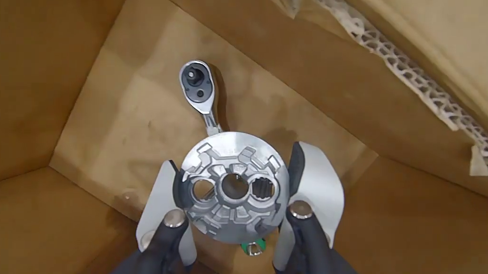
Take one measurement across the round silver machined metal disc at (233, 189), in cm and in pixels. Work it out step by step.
Real span ≈ 5.5 cm
Edges: (233, 132), (233, 243)
Span in pixels = 243 - 132 = 111 px
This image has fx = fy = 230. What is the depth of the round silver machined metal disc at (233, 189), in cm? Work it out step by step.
Depth = focal length * real span / span in pixels = 230 * 5.5 / 111 = 11.4 cm
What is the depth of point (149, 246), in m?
0.077
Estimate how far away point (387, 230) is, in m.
0.176
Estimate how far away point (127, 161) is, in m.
0.243
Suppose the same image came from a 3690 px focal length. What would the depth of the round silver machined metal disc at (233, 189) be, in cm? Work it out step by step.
Depth = focal length * real span / span in pixels = 3690 * 5.5 / 111 = 182.8 cm
